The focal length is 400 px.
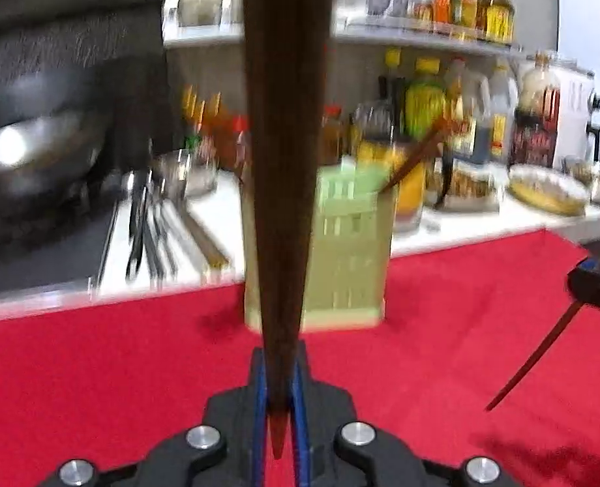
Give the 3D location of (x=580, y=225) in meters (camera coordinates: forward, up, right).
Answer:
(0.642, 0.042, 0.544)

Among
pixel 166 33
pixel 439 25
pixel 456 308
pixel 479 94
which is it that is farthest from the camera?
pixel 479 94

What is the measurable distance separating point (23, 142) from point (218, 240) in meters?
0.451

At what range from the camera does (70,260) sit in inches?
18.43

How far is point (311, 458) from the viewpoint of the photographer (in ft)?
0.237

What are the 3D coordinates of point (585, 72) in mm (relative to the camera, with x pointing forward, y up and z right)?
(746, 431, 714)

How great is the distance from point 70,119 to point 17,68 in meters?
0.172

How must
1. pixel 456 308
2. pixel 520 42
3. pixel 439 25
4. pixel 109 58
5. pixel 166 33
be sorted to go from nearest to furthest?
pixel 456 308, pixel 166 33, pixel 109 58, pixel 439 25, pixel 520 42

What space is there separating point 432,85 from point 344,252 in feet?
2.129

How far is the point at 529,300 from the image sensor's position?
1.361 feet

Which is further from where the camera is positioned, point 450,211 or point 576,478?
point 450,211

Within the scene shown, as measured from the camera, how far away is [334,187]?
0.407 m

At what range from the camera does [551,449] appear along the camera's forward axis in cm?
24.2

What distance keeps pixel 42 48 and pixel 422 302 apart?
2.572 feet

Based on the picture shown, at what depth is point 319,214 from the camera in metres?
0.331

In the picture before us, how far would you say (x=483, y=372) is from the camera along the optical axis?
0.323 meters

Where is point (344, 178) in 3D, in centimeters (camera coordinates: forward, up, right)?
(40.6, 6.6, 4.6)

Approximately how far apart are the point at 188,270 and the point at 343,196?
20.4 cm

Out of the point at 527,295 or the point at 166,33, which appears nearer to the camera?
the point at 527,295

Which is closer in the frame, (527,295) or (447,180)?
(527,295)

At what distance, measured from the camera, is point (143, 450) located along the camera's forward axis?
9.78 inches

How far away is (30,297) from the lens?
39.6cm

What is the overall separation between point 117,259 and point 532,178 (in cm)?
75.6
